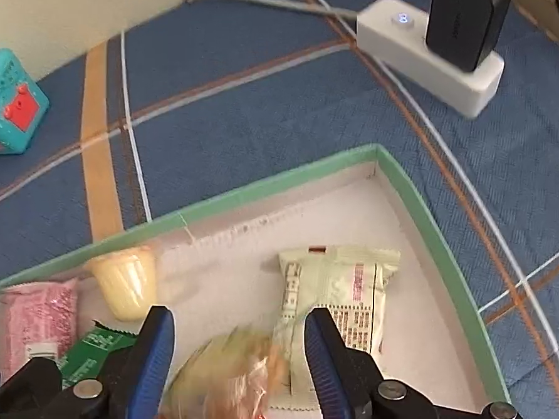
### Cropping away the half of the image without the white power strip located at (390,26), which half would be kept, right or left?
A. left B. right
B. right

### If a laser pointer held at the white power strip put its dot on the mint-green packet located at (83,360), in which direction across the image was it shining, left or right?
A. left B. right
A. left

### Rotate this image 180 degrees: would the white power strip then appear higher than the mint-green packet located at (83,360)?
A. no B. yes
A. no

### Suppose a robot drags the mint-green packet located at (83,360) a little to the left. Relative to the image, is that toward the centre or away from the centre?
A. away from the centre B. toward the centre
A. away from the centre

